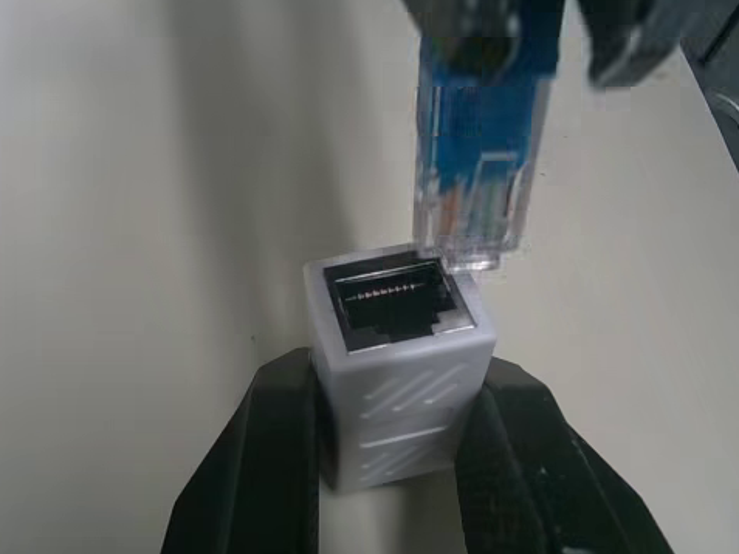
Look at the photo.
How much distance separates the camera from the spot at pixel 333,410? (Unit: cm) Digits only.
7.8
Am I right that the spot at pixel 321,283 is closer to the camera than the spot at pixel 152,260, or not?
Yes.
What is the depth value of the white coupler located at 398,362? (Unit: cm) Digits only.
7.4
